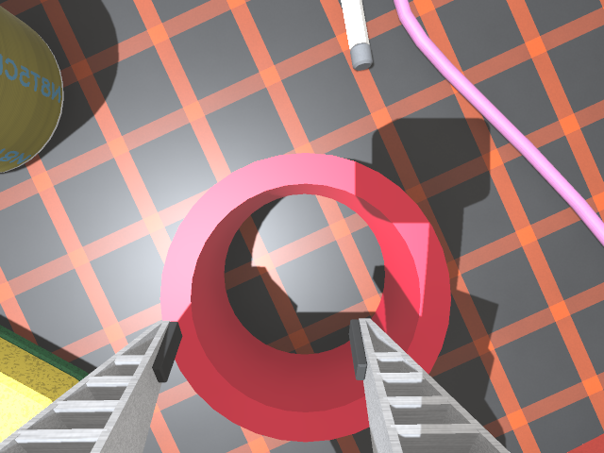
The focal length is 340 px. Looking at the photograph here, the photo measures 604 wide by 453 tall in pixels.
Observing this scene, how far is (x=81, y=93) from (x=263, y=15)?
3.63 inches

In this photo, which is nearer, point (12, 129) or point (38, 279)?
point (12, 129)

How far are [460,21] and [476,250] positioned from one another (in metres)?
0.11

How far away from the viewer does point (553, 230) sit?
0.16m

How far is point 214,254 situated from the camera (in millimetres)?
135

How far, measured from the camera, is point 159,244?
0.16 meters

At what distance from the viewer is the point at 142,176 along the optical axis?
0.16 m

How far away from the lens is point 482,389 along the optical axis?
161mm

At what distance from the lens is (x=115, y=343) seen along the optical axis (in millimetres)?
161

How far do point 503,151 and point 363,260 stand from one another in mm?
83

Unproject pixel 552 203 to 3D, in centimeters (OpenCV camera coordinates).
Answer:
(11.8, -1.1, 15.9)

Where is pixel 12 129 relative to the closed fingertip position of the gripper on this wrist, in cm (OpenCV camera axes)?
(-10.5, -6.8, 3.7)

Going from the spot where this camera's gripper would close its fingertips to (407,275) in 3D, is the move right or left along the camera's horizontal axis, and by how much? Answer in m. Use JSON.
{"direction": "right", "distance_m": 0.049}

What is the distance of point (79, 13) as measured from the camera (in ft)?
0.52

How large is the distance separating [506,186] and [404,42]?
82 mm

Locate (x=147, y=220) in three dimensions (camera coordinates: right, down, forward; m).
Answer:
(-0.073, -0.003, 0.159)

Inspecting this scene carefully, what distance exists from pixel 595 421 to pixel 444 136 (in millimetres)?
154

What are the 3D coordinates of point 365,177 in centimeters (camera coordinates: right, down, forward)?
(2.1, -1.6, 11.1)

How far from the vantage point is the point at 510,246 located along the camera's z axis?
6.29 inches

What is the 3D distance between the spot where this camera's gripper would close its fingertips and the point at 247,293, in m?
0.06

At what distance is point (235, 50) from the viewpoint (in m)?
0.16

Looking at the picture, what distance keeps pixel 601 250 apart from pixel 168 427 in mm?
222

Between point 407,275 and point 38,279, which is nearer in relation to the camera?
point 407,275
